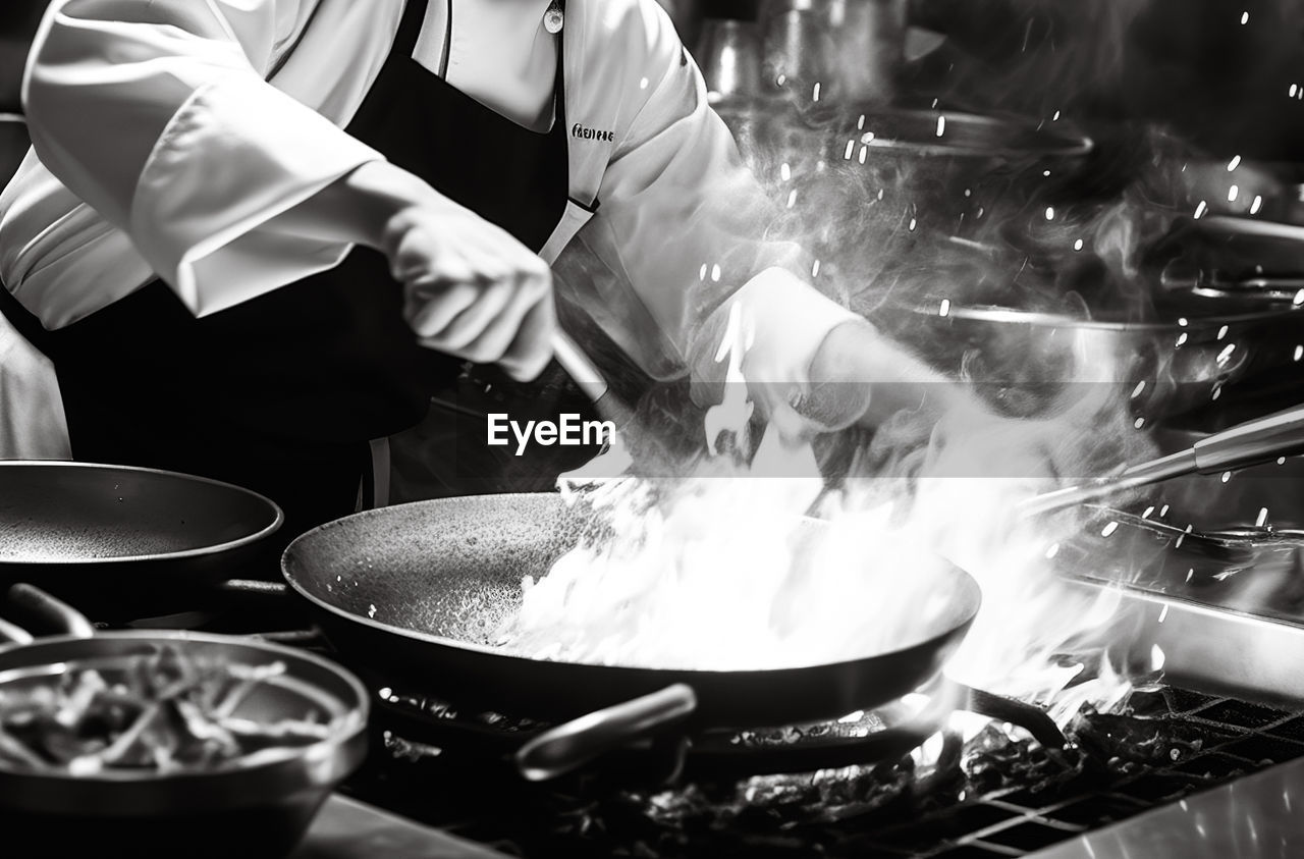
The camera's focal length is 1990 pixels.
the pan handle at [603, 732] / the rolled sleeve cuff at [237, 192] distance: 47 centimetres
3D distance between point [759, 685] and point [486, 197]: 79 centimetres
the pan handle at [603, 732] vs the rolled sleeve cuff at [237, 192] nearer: the pan handle
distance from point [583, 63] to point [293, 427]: 39 centimetres
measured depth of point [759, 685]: 98 centimetres
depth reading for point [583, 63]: 166 centimetres
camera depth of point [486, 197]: 167 centimetres
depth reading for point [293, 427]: 166 centimetres
